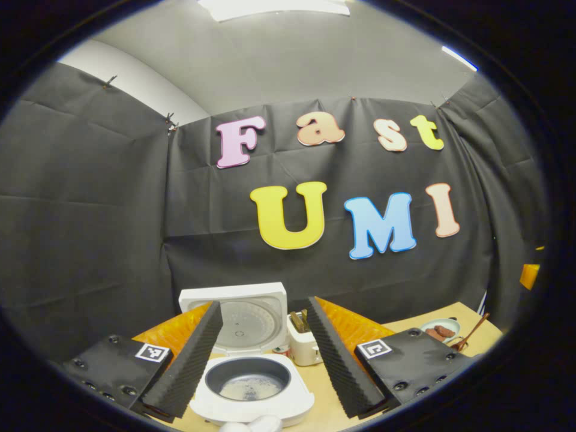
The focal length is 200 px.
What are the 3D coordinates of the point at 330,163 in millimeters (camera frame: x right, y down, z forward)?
(223, -304, 938)

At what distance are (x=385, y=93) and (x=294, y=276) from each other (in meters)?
2.958

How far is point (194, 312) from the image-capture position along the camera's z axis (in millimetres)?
111

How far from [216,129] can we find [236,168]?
392 millimetres

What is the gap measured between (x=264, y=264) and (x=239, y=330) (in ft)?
1.586

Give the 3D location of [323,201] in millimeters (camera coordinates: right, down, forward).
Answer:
(171, -77, 914)

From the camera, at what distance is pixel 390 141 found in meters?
0.910

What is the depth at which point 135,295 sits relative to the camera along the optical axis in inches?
24.65

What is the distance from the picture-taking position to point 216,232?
93.3 centimetres

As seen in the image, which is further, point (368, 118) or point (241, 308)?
point (368, 118)

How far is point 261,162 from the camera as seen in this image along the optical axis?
3.227 feet

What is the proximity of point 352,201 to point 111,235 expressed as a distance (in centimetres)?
115.2

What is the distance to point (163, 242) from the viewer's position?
932mm

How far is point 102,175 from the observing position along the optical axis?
54.5 centimetres

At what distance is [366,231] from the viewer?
875 mm

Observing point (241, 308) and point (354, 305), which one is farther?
point (354, 305)

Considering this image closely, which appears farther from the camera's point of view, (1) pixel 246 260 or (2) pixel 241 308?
(1) pixel 246 260

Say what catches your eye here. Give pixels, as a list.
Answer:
- white rice cooker (252, 402)
- dark inner pot (247, 379)
